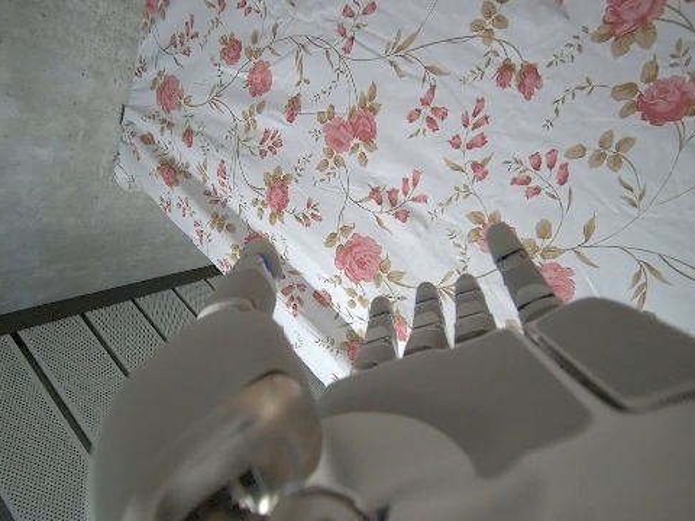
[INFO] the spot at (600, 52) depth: 40.6cm.
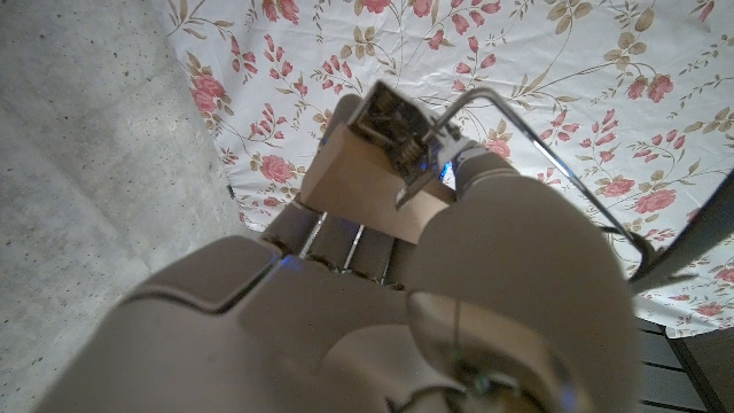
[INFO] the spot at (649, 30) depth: 35.4cm.
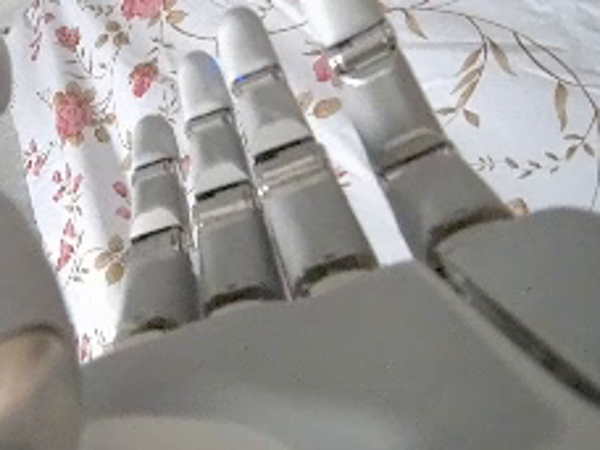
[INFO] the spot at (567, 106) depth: 48.9cm.
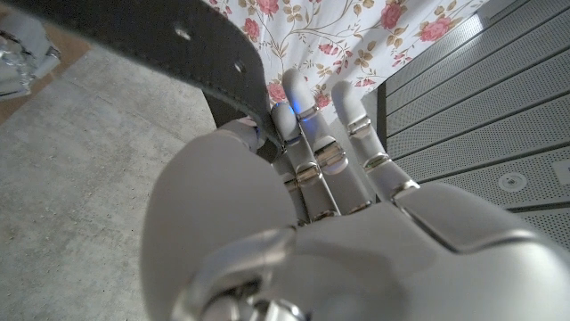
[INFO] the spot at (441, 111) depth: 117.0cm.
